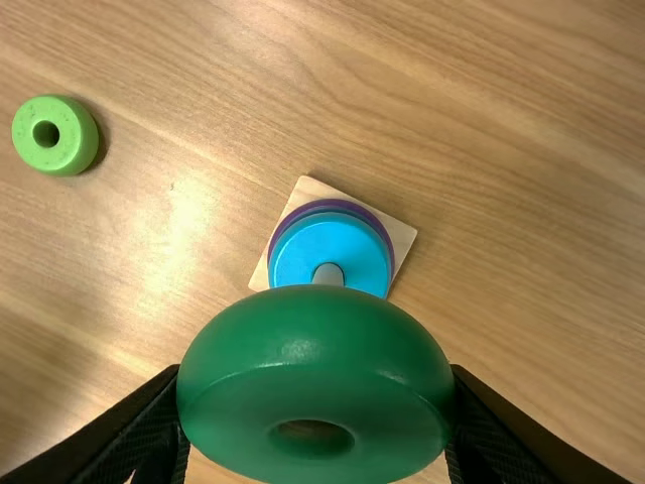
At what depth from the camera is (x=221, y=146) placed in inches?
10.52

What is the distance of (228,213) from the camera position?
27.3 cm

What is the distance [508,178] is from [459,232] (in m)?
0.048

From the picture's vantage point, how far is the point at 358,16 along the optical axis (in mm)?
252

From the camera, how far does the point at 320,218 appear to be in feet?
0.647

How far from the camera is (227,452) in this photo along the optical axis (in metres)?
0.087

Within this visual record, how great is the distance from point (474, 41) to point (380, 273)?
0.170 metres

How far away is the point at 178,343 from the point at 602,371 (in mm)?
306

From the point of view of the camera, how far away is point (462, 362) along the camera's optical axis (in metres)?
0.280

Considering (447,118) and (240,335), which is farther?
(447,118)

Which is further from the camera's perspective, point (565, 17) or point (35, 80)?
point (35, 80)

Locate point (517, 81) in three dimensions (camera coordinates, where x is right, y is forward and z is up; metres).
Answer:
(0.131, 0.253, 0.106)

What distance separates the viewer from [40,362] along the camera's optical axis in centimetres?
29.4

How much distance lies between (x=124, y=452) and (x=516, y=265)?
266mm

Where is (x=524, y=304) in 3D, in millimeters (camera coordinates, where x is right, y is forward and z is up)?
(146, 272, -42)

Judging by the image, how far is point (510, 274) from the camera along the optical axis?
27.0cm
